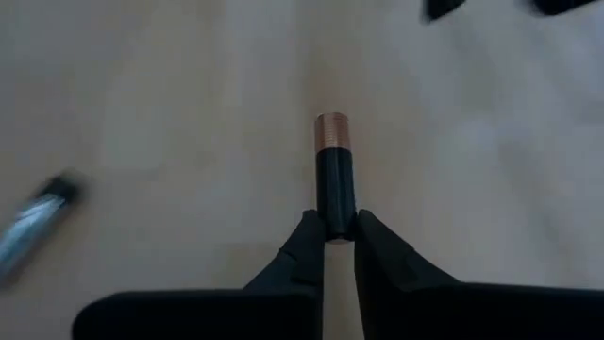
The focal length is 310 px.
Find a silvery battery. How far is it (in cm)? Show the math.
Pixel: (34, 222)
Endpoints: (17, 216), (46, 239)
Apparent size = √((46 - 17)² + (239 - 216)²) = 37 px
True size ≈ 1.3 cm
Distance = focal length × true size / apparent size = 310 × 1.3 / 37 = 10.9 cm
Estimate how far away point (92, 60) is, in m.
0.148
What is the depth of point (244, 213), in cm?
13.1
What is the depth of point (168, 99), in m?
0.147
